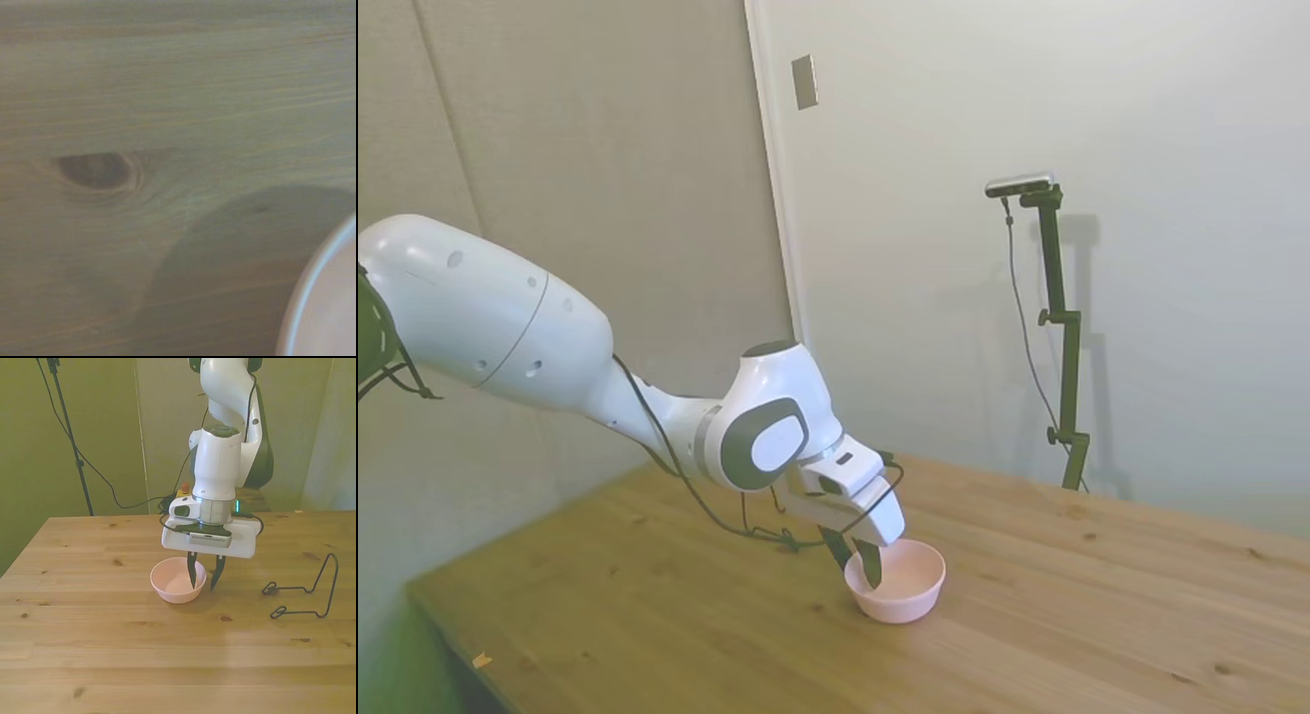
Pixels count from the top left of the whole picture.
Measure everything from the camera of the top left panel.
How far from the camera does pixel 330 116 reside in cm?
18.6

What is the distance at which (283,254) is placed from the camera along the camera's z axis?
0.170m

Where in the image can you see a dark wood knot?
[95,168]

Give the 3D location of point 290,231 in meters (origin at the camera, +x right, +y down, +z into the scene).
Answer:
(0.042, 0.020, 0.173)

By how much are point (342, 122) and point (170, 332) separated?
0.350ft

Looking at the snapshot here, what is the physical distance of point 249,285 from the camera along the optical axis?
0.166m

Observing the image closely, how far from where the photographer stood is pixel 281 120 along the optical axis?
184mm

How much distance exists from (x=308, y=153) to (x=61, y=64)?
103 mm

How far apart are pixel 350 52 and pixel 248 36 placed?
0.044 m

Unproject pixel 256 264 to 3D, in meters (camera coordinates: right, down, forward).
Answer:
(0.029, 0.032, 0.168)

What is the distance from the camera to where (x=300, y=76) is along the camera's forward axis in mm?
189

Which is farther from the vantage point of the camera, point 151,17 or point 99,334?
point 151,17

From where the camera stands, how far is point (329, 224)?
175 mm

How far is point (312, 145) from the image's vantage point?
0.182 meters

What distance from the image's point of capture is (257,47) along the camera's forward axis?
0.624 feet

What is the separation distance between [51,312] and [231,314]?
2.47 inches
